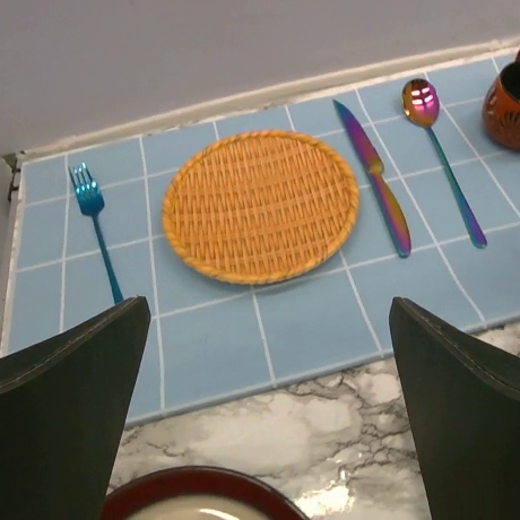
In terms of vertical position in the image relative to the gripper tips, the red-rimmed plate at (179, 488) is further down.
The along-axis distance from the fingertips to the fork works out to 24.3cm.
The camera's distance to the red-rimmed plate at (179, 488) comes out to 28.0cm.
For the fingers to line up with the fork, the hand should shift 18.9cm left.
